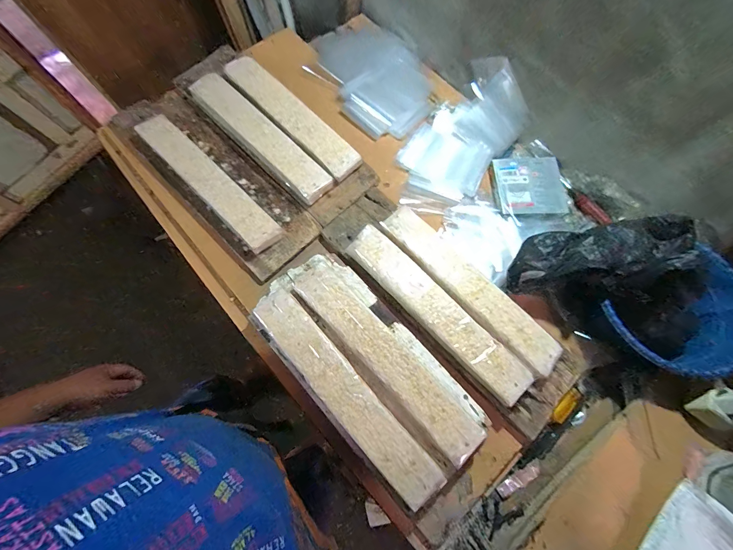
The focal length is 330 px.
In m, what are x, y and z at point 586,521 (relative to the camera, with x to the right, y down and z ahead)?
(0.318, 0.356, 0.473)

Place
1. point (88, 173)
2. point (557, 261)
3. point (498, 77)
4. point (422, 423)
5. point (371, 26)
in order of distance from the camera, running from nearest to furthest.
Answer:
point (422, 423), point (557, 261), point (498, 77), point (371, 26), point (88, 173)

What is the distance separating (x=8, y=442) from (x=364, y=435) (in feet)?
1.193

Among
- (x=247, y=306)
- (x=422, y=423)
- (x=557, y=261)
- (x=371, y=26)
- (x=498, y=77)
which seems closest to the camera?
(x=422, y=423)

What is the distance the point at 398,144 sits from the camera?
2.388 feet

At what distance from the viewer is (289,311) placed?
1.716ft

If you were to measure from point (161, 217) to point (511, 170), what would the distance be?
728 mm

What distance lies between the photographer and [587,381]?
57.0cm

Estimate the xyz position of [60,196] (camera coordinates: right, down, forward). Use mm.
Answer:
(-1442, -369, 1544)

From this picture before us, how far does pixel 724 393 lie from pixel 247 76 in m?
1.020

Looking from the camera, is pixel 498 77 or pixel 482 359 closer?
pixel 482 359

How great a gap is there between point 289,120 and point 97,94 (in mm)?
1999

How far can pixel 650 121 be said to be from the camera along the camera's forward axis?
54.2cm

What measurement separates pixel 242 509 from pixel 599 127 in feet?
2.620

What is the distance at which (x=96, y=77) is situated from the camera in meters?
1.247

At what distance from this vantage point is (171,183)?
670 millimetres

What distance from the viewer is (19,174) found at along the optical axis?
4.622 feet

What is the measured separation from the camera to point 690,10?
445 mm

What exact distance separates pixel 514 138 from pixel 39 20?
4.670ft

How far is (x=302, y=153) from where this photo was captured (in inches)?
25.57

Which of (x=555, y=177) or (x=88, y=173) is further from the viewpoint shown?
(x=88, y=173)

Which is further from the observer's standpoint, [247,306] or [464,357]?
[247,306]

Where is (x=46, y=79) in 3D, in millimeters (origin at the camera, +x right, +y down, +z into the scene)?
(-1304, -795, 1334)
